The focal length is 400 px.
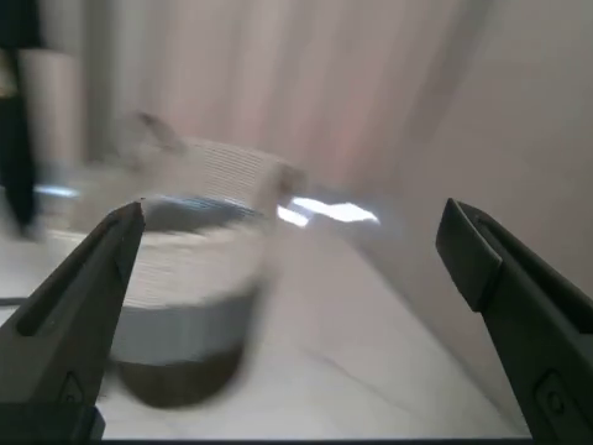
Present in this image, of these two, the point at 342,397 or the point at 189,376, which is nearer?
the point at 189,376

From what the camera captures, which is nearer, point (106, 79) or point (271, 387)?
point (271, 387)

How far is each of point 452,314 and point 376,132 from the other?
0.711 meters

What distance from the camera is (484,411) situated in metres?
1.068

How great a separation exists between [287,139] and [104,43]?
0.668 metres

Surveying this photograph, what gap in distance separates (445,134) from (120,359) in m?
1.178

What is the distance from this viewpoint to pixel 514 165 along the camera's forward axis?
1145 millimetres

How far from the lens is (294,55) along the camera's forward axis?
1.297 m

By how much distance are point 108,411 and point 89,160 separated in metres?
0.852

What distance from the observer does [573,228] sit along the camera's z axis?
0.995m

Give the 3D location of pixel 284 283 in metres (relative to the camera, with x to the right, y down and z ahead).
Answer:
(-0.040, 0.193, 1.267)

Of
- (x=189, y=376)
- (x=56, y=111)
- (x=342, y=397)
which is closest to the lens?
(x=189, y=376)

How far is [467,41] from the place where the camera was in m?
1.306

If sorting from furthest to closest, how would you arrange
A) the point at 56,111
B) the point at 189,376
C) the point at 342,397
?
1. the point at 56,111
2. the point at 342,397
3. the point at 189,376

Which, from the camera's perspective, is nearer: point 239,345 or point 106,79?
point 239,345

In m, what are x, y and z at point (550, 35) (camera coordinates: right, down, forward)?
(0.654, -0.485, 1.088)

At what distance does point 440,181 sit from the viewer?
53.70 inches

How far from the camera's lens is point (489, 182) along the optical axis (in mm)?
1207

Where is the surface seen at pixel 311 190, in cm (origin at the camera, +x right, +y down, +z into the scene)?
(5.8, -12.7, 163.6)

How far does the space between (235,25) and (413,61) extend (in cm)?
61.5

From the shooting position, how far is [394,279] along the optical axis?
1.468 meters

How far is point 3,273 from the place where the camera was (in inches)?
38.59

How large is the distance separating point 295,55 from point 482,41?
56.9 centimetres
